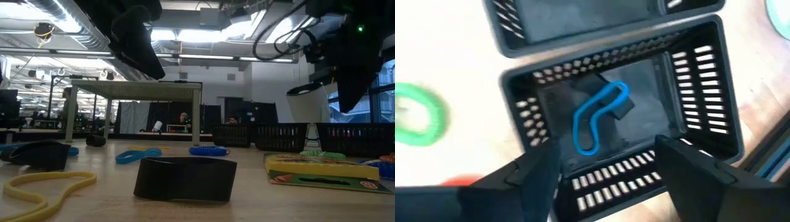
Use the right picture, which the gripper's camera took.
Which is the more distant of the surface at (691,55) and the surface at (577,57)?
[A] the surface at (691,55)
[B] the surface at (577,57)
-> [A]
Say the depth of the surface at (547,32).
[A] 13.2 inches
[B] 6.6 inches
-> [B]
Give an estimate of the distance between the surface at (691,55) and the surface at (702,77).
-> 0.8 inches
the depth at the surface at (537,50)?
[A] 4.9 inches
[B] 7.0 inches
[C] 2.4 inches
[D] 3.4 inches
-> [A]
Is the gap between the camera and the surface at (702,77) smaller than 3 inches?
[A] No
[B] Yes
-> [A]
Camera distance of the surface at (569,139)?
[A] 7.1 inches
[B] 27.8 inches
[C] 14.1 inches
-> [A]
